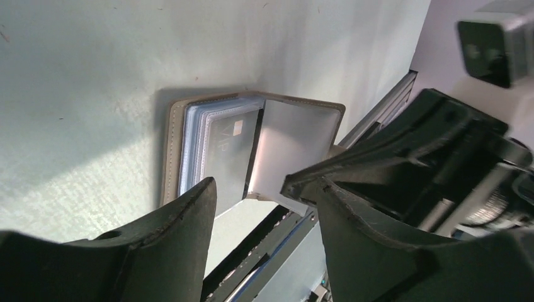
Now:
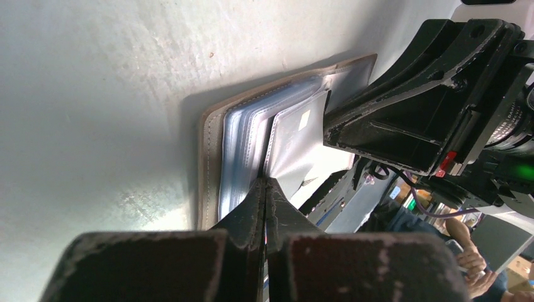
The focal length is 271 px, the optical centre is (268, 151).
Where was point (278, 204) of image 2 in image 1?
on the gripper
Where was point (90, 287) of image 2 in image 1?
on the gripper
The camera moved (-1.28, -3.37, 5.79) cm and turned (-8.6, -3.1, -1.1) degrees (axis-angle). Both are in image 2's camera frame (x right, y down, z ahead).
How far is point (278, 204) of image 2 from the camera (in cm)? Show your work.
In image 1: it moves with the camera, so can't triangulate
Depth ≈ 10.1 cm
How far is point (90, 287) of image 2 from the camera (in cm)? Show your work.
In image 1: it moves with the camera, so can't triangulate
Depth ≈ 3.0 cm
